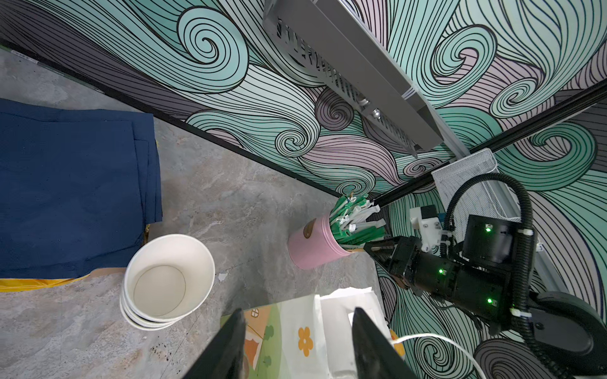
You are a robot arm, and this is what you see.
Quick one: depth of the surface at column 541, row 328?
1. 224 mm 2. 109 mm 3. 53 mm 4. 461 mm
1
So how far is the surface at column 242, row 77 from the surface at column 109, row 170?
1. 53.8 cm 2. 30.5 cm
2
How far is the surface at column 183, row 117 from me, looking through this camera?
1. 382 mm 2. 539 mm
2
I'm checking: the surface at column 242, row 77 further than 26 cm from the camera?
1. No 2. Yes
2
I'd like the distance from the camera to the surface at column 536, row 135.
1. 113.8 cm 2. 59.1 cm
2
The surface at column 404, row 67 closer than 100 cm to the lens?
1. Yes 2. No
1
